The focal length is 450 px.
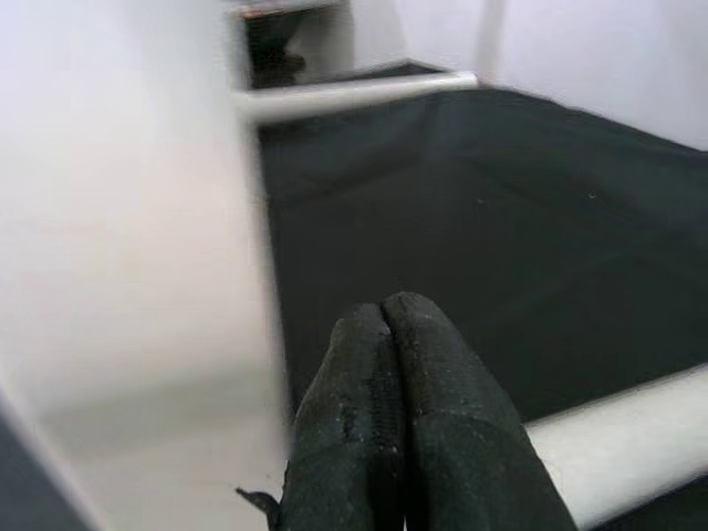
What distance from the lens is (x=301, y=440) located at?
0.206 ft

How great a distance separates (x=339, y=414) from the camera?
62 mm

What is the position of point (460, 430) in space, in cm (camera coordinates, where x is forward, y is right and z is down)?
(5.9, 1.4, 2.2)

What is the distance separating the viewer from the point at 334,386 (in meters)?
0.07

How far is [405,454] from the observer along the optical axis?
0.06m

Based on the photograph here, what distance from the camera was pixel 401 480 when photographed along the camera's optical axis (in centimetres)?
6.1

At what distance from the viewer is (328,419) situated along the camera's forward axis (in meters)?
0.06

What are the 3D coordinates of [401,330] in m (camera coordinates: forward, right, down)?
(0.079, 0.008, 0.011)

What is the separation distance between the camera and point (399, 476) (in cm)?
6.1

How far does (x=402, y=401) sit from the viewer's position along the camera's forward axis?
67 mm

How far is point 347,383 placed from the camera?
0.07 meters

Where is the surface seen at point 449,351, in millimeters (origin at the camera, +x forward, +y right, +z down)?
(72, 15, 14)
